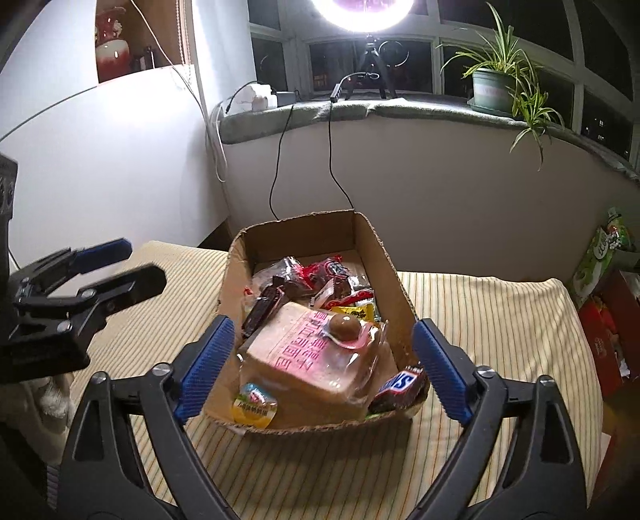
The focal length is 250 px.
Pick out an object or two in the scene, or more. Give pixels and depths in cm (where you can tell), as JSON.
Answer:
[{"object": "potted plant", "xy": [494, 86], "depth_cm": 35.9}, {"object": "open cardboard box", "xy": [370, 236], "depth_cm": 30.0}, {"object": "yellow striped cloth", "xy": [492, 320], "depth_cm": 23.2}, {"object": "green bag", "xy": [600, 256]}, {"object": "pink-printed bread pack", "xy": [312, 356], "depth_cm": 19.2}, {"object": "small jelly cup", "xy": [254, 404], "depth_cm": 17.7}]

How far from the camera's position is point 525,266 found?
0.543 m

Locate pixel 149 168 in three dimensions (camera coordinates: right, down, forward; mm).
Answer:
(-414, -201, 465)

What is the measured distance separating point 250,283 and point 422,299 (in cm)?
22.2

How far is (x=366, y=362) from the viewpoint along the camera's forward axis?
0.186 metres

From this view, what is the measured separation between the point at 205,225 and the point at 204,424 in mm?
623

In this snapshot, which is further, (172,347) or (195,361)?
(172,347)

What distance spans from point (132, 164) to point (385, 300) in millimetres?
582

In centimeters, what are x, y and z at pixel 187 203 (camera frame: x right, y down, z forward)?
(-37.5, -13.7, 61.0)

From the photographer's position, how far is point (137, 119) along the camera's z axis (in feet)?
1.280

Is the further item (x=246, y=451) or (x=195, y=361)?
(x=246, y=451)

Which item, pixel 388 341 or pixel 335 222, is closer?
pixel 388 341

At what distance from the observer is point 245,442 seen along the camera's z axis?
0.167m

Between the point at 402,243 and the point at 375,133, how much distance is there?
298mm

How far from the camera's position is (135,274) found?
0.340 ft

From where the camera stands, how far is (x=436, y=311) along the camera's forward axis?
261mm

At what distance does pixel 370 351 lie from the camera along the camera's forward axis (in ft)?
0.628

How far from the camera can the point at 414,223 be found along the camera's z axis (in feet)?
1.960
